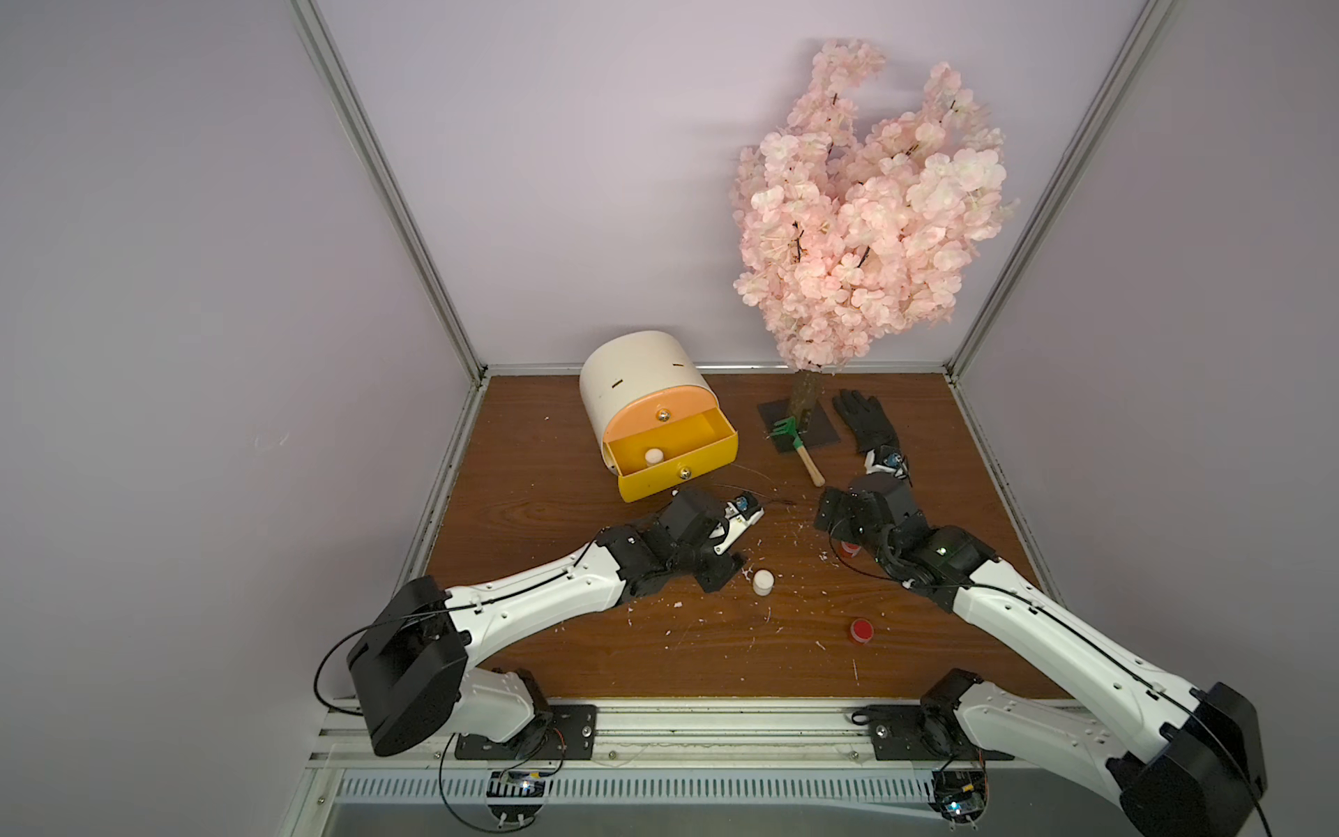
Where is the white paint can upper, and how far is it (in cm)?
(763, 581), 86.6 cm
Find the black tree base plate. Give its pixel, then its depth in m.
(817, 430), 1.105 m
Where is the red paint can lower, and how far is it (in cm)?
(862, 629), 81.4 cm
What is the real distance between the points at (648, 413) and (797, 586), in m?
0.403
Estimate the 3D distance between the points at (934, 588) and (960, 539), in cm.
6.4
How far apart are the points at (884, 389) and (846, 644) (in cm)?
60.2
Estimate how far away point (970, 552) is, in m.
0.546
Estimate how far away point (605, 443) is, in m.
0.886
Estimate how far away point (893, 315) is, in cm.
67.9
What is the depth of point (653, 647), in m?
0.829
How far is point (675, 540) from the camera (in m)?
0.612
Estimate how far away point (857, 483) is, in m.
0.631
